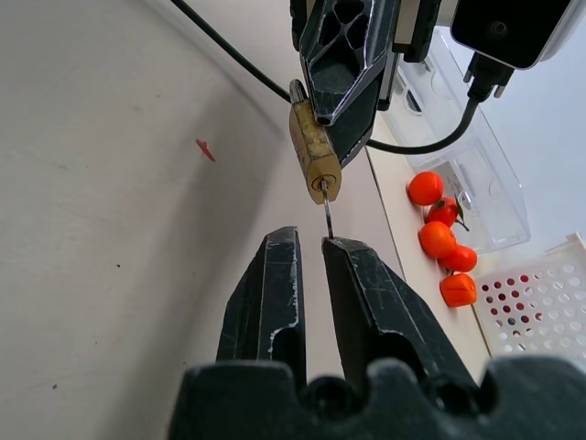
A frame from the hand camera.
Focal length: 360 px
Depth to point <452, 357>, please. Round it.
6 cm from the camera.
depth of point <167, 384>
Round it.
The depth is 13 cm.
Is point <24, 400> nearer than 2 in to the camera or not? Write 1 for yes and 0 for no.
0
